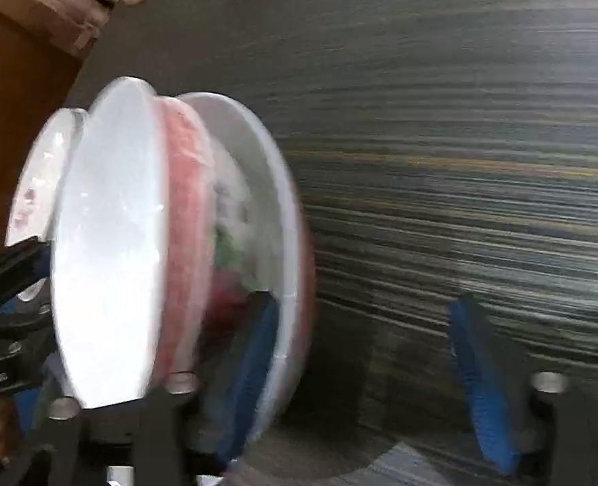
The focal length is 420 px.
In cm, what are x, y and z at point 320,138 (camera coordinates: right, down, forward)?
(0.9, -4.8, 18.7)

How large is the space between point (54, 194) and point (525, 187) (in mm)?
415

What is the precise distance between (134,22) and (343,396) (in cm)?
49.2

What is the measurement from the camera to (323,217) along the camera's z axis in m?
0.17

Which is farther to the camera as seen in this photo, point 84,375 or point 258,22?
point 258,22

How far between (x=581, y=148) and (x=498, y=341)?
0.08 meters

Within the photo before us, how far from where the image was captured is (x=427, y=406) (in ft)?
0.42

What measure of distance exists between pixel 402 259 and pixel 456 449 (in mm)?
70

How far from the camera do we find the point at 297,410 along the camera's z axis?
0.520 feet

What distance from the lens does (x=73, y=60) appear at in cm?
91.5

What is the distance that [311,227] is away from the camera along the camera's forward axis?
17.7cm

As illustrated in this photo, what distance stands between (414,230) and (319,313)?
0.05 metres

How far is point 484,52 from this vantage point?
14.4cm

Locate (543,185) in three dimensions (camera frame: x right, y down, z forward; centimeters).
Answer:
(8.0, -1.8, 12.0)

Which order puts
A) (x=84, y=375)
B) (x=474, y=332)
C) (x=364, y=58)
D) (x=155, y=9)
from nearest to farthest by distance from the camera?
(x=474, y=332) → (x=84, y=375) → (x=364, y=58) → (x=155, y=9)

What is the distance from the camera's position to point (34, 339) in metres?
0.16

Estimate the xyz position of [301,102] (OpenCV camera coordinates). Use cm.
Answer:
(0.0, -7.0, 20.2)

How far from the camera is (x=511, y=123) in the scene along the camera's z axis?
13.1cm

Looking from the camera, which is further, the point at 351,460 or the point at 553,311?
the point at 351,460

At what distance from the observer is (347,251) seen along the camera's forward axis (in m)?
0.16

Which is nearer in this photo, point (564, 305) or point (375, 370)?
point (564, 305)

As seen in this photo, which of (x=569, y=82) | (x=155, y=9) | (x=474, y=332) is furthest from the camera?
(x=155, y=9)

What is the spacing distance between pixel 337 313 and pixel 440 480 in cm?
7.3
